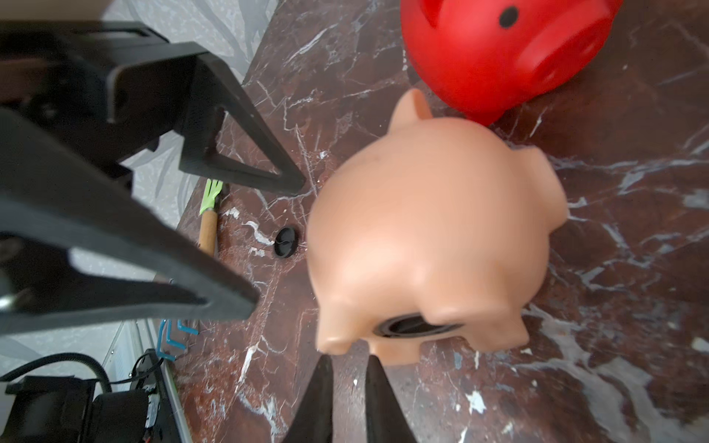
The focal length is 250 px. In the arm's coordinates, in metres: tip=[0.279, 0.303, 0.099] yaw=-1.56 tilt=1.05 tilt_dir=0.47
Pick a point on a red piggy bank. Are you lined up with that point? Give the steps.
Red piggy bank: at (491, 57)
Going straight down, the gripper lands at: (434, 357)
Error right in the picture ≈ 0.071 m
Error up in the picture ≈ 0.126 m
Picture right, in the arm's axes = (cos(yaw), sin(yaw)) = (cos(-1.56), sin(-1.56)) = (0.011, -1.000)
Picture up, in the arm's axes = (-sin(yaw), cos(yaw)) = (1.000, 0.011)
Move = error right × picture right + error up × picture up = 0.071 × (0.011, -1.000) + 0.126 × (1.000, 0.011) = (0.127, -0.070) m
Goal = tip + move = (0.279, 0.303) + (0.127, -0.070) = (0.406, 0.233) m
Distance to move = √(0.127² + (-0.070)²) = 0.145 m
Lined up (within 0.02 m)? 0.145 ≥ 0.02, so no
